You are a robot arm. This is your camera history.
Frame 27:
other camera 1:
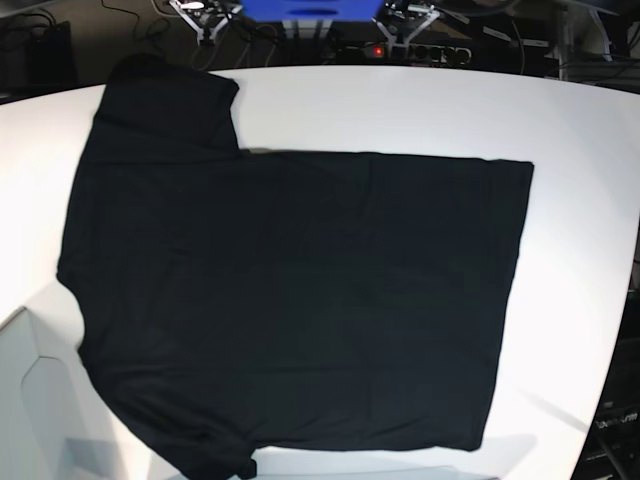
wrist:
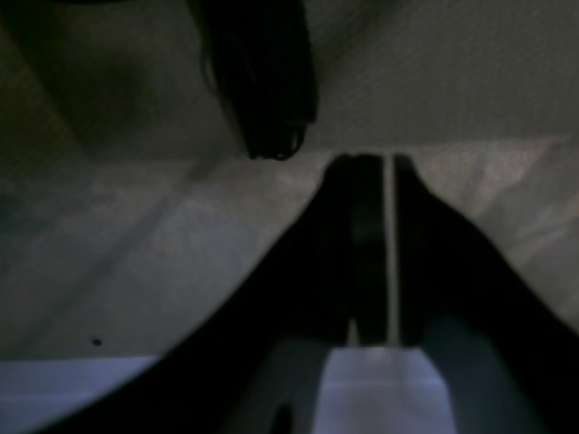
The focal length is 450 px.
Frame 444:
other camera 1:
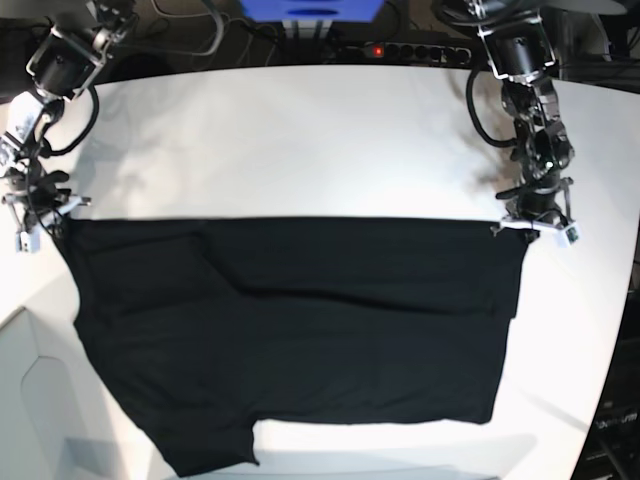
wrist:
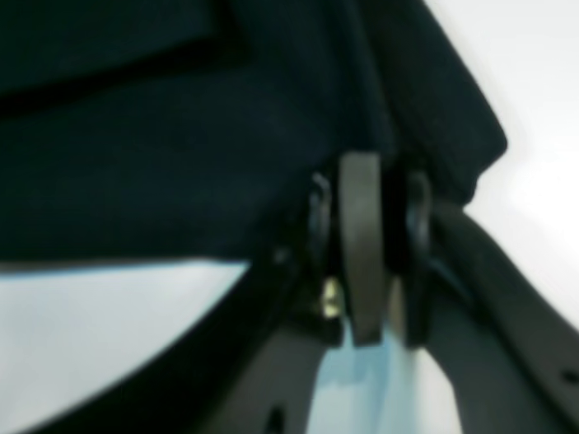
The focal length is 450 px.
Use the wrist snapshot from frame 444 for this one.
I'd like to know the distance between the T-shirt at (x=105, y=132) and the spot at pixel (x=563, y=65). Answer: about 0.125 m
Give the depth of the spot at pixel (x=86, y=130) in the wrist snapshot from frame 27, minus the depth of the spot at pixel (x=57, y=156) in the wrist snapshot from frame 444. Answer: 0.073 m
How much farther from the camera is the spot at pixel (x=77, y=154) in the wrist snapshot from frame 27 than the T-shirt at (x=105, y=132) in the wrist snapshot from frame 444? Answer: 0.086 m
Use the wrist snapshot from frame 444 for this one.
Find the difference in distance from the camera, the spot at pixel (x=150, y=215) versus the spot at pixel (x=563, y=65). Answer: about 0.024 m
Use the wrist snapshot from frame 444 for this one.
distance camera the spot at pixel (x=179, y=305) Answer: about 0.125 m
